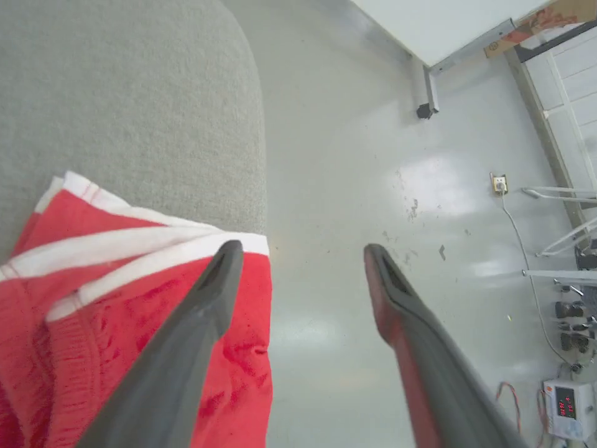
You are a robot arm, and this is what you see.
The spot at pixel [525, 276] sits 5.3 ft from the camera.
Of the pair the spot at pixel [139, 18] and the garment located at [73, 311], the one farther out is the spot at pixel [139, 18].
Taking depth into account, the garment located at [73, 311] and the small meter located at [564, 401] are 6.9 ft apart.
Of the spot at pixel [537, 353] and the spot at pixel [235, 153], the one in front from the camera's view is the spot at pixel [235, 153].
